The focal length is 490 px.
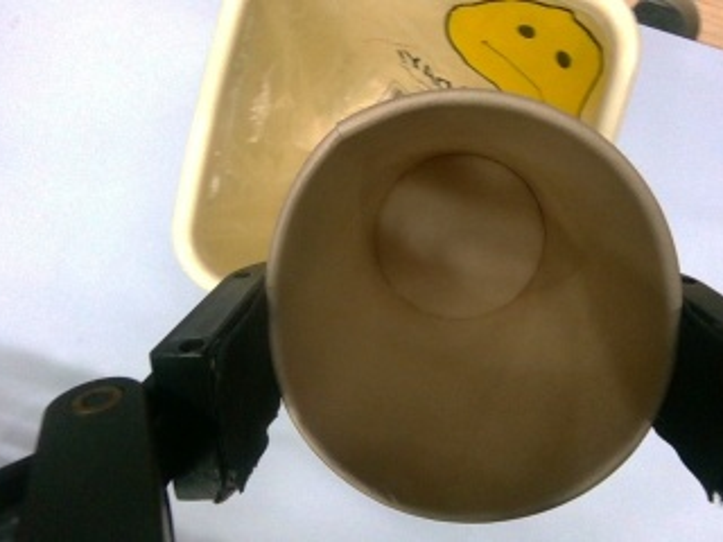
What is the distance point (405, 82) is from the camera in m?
0.308

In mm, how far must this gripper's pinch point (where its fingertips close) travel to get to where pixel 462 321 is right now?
42

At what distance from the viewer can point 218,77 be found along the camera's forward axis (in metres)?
0.191

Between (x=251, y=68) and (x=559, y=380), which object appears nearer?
(x=559, y=380)

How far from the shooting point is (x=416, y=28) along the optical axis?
250mm

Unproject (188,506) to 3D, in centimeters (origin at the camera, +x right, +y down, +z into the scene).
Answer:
(-12.7, 17.4, 37.2)

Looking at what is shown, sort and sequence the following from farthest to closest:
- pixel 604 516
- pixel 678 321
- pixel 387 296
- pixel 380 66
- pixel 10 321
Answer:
1. pixel 10 321
2. pixel 604 516
3. pixel 380 66
4. pixel 387 296
5. pixel 678 321

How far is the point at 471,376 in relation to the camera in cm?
11.4

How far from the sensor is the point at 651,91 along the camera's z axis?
30.6 centimetres

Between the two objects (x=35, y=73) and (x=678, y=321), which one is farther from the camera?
(x=35, y=73)

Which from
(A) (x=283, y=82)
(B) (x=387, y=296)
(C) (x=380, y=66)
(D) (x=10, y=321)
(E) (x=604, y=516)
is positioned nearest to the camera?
(B) (x=387, y=296)

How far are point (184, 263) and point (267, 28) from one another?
0.339 ft

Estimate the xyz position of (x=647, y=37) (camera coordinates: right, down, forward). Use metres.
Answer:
(0.187, -0.154, 0.304)

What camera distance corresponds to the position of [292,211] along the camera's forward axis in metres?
0.080

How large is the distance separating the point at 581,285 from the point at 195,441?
3.27 inches

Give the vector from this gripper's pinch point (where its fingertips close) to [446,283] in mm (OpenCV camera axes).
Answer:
(7, -5, 39)

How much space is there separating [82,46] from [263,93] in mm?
205

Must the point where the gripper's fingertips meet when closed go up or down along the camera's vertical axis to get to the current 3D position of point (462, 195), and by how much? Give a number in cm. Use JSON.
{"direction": "up", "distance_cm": 3.0}

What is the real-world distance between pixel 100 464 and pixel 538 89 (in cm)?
23.1

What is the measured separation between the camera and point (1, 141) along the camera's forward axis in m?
0.362

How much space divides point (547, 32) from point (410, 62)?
0.107 m

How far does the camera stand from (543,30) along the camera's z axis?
19.6cm

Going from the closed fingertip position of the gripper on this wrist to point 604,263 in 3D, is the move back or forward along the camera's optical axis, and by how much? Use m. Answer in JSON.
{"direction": "back", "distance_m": 0.018}

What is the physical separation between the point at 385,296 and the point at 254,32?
127mm

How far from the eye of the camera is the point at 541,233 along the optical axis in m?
0.137

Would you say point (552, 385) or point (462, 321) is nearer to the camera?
point (552, 385)

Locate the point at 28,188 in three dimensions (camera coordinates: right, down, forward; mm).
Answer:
(-232, -58, 363)
